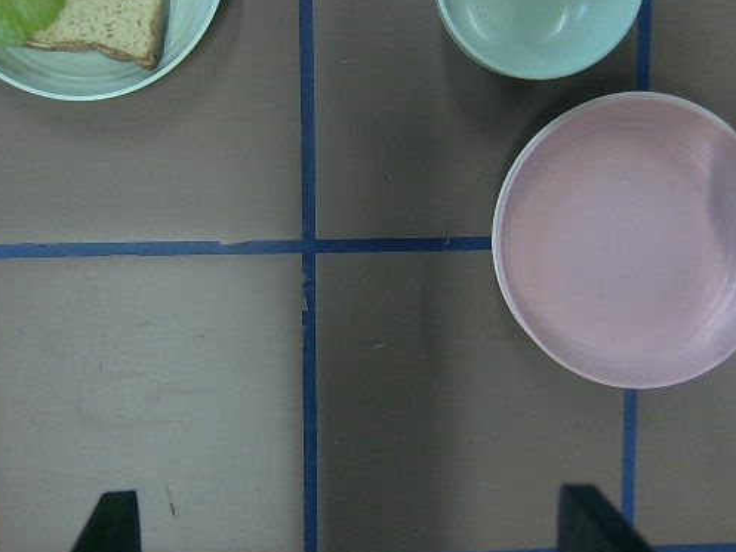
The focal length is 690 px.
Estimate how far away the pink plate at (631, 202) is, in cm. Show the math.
Physical size ≈ 20.3 cm
Edges: (613, 383), (637, 94)
Size in pixels = √((637 − 613)² + (383 − 94)²) = 290 px
Distance from the camera = focal length × physical size ÷ size in pixels = 690 × 20.3 ÷ 290 = 48.3 cm
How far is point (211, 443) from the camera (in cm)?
51.0
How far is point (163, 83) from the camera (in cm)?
48.9
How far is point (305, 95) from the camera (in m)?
0.493
